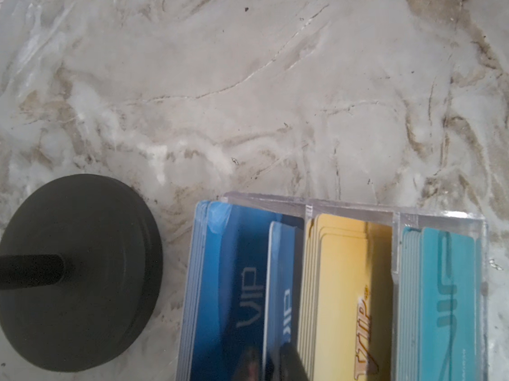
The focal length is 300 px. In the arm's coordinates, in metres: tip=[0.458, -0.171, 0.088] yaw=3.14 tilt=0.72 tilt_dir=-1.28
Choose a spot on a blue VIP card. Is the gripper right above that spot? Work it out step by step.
Blue VIP card: pixel (283, 277)
Where the gripper would land: (299, 321)
Gap right in the image ≈ 0.004 m
Gap up in the image ≈ 0.024 m
Image right, in the arm's axes = (cos(yaw), sin(yaw)) = (cos(3.14), sin(3.14)) = (-1.000, 0.002)
Image up, in the arm's axes = (-sin(yaw), cos(yaw)) = (-0.002, -1.000)
Move = gap right * image right + gap up * image up = 0.004 * (-1.000, 0.002) + 0.024 * (-0.002, -1.000) = (-0.004, -0.024) m
Goal = tip + move = (0.458, -0.171) + (-0.004, -0.024) = (0.454, -0.195) m
Length of the move = sqrt((-0.004)^2 + (-0.024)^2) = 0.024 m
Lined up (within 0.02 m)? 0.024 >= 0.02, so no
